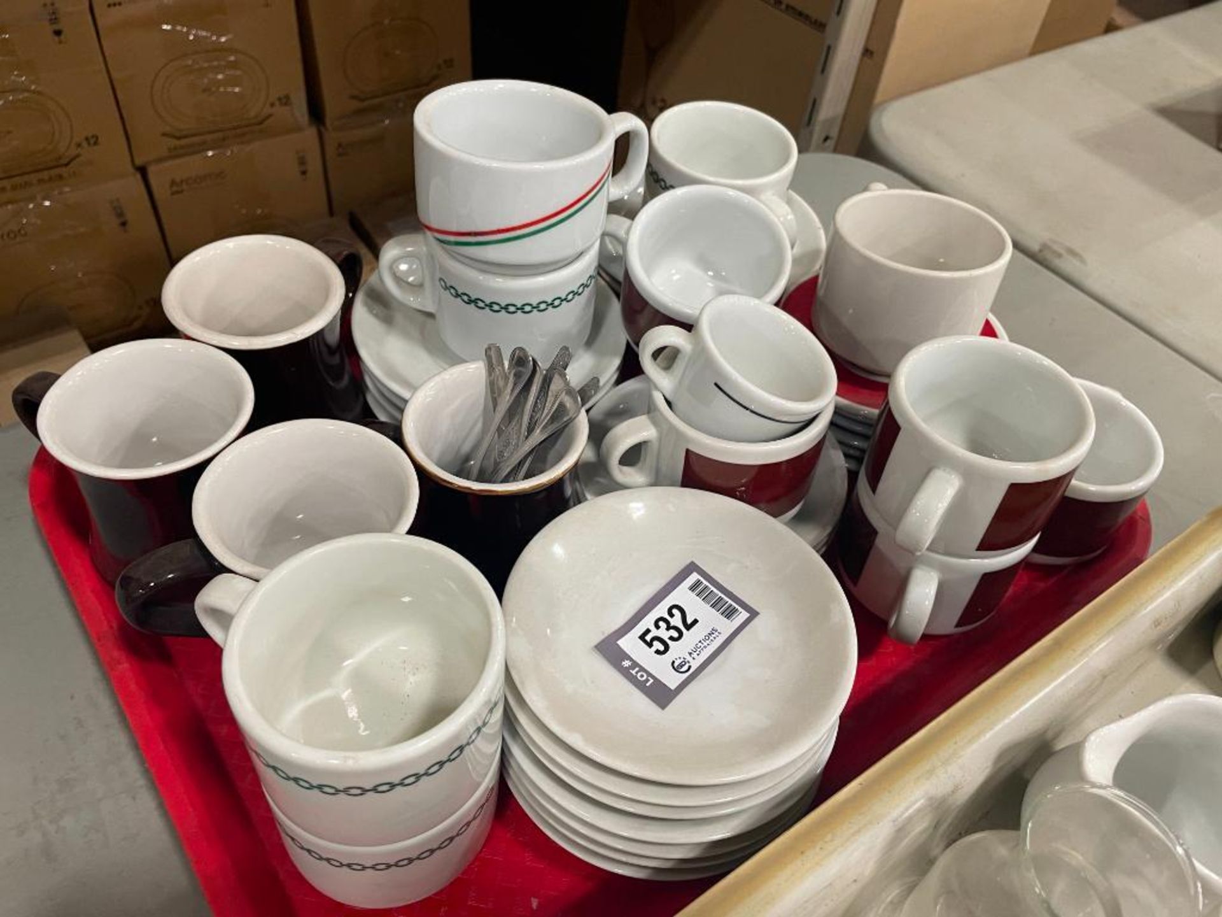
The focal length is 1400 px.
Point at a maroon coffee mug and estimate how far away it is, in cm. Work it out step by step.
Location: (137, 437)
Opposite edges: (91, 556), (188, 341)
Apparent size = √((188 - 91)² + (556 - 341)²) = 236 px
True size ≈ 10.3 cm
Distance = focal length × true size / apparent size = 1400 × 10.3 / 236 = 61.1 cm
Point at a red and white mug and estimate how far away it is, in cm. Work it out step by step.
Location: (716, 460)
Opposite edges: (604, 445), (814, 472)
Apparent size = √((814 - 604)² + (472 - 445)²) = 212 px
True size ≈ 9.2 cm
Distance = focal length × true size / apparent size = 1400 × 9.2 / 212 = 60.8 cm
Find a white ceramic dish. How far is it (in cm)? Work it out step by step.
Location: (746, 672)
Opposite edges: (506, 586), (851, 686)
Apparent size = √((851 - 506)² + (686 - 586)²) = 359 px
True size ≈ 14.4 cm
Distance = focal length × true size / apparent size = 1400 × 14.4 / 359 = 56.2 cm
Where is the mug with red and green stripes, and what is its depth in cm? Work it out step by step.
Location: (520, 170)
Opposite edges: (415, 170), (643, 172)
Apparent size = √((643 - 415)² + (172 - 170)²) = 228 px
True size ≈ 9.9 cm
Distance = focal length × true size / apparent size = 1400 × 9.9 / 228 = 60.8 cm
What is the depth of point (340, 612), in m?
0.54
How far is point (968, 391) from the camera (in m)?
0.63
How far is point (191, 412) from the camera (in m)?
0.63
